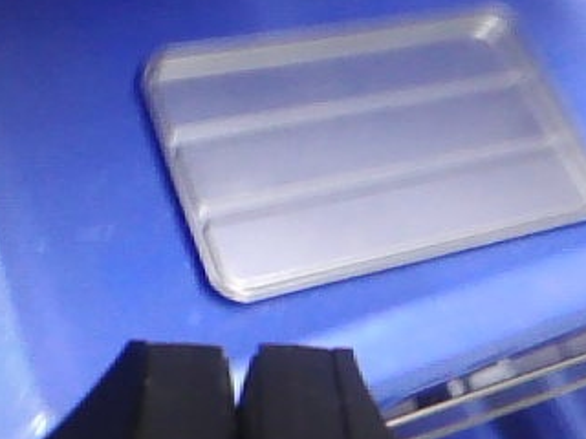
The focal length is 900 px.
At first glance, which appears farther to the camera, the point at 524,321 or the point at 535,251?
the point at 535,251

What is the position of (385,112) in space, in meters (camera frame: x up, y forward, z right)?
(0.059, 0.503, 0.050)

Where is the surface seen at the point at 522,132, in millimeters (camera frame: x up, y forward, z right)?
(48, 515, 126)

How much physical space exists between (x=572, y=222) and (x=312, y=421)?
0.416 meters

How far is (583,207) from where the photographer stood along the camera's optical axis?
0.495 meters

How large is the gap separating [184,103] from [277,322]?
127 mm

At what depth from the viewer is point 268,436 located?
9.5cm

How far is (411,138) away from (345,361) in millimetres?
390

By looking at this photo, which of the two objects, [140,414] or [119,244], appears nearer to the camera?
[140,414]

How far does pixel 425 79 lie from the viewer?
0.521 metres

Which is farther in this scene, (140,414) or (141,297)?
(141,297)

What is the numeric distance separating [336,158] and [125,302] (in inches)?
5.58

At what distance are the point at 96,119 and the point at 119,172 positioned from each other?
3.3 cm

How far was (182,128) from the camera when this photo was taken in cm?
45.2

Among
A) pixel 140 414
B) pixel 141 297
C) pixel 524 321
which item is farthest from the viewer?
pixel 141 297

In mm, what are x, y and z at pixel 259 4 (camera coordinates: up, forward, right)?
(122, 514, -19)

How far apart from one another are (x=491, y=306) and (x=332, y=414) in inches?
6.15

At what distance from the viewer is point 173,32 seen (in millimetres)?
484

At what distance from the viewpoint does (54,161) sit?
0.421 metres

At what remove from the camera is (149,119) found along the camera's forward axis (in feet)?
1.475

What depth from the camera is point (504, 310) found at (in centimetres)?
25.0

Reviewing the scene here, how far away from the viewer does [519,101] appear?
0.528 m

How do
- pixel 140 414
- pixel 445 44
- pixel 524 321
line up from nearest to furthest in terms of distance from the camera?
pixel 140 414, pixel 524 321, pixel 445 44
